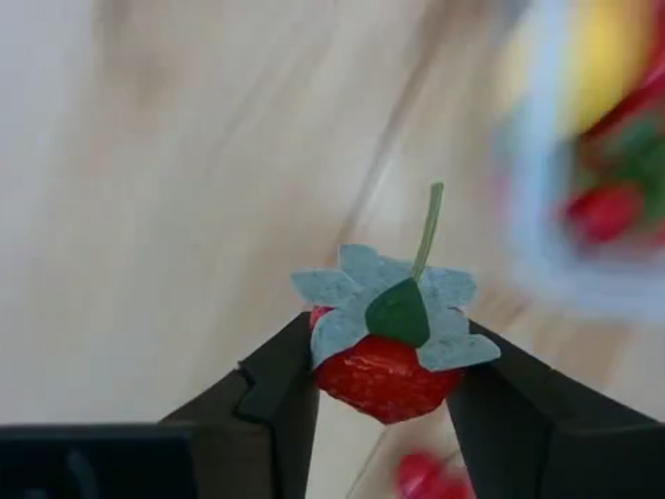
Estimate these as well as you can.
### How distant is the surface at x=474, y=151 from the red toy strawberry at pixel x=380, y=372? (in cm) Number only.
13.6

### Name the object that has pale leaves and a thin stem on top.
It is a toy strawberry.

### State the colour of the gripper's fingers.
Black

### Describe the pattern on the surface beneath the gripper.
Light wood grain

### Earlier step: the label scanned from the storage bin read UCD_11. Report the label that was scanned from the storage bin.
UCD_11

